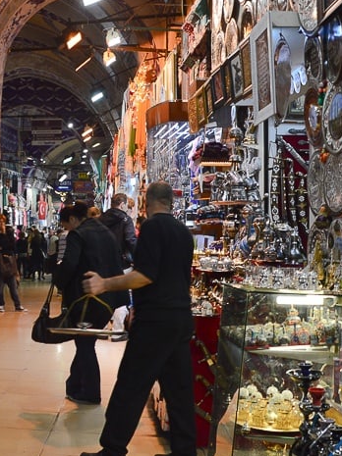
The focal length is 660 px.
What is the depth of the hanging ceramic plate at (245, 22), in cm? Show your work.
Edges: (249, 0), (245, 38)
Actual span: about 33.4 cm
Span in the image = sqrt((249 - 245)^2 + (38 - 0)^2) = 38 px
Depth = focal length * actual span / span in the image = 660 * 33.4 / 38 = 580.1 cm
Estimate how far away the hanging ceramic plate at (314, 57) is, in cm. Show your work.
Edges: (312, 36), (314, 85)
Actual span: about 30.5 cm
Span in the image = sqrt((314 - 312)^2 + (85 - 36)^2) = 49 px
Depth = focal length * actual span / span in the image = 660 * 30.5 / 49 = 410.8 cm
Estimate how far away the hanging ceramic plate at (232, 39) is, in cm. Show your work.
Edges: (231, 19), (231, 54)
Actual span: about 33.6 cm
Span in the image = 54 - 19 = 35 px
Depth = focal length * actual span / span in the image = 660 * 33.6 / 35 = 633.6 cm
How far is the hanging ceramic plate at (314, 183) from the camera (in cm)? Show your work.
Edges: (314, 152), (316, 215)
Actual span: about 38.6 cm
Span in the image = sqrt((316 - 314)^2 + (215 - 152)^2) = 63 px
Depth = focal length * actual span / span in the image = 660 * 38.6 / 63 = 404.4 cm
